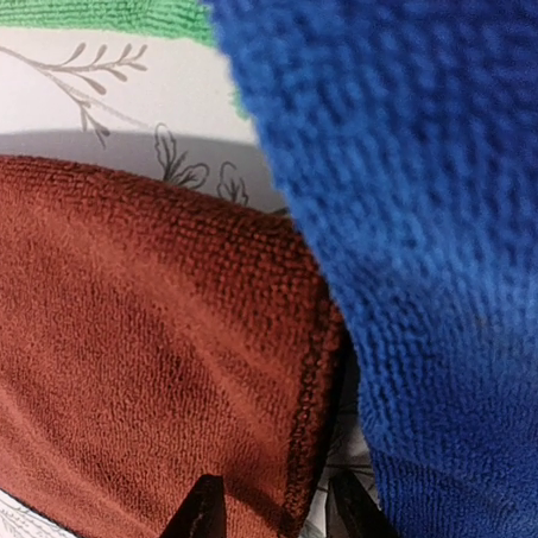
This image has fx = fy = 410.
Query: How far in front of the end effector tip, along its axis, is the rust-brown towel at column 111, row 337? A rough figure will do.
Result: 14 mm.
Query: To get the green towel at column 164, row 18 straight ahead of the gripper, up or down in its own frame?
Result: Up.
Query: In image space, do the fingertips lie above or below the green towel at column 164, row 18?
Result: Below.
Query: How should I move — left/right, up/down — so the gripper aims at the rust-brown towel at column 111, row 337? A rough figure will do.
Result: Left 39 mm / up 37 mm.
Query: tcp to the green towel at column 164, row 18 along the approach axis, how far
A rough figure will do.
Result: 15 mm.
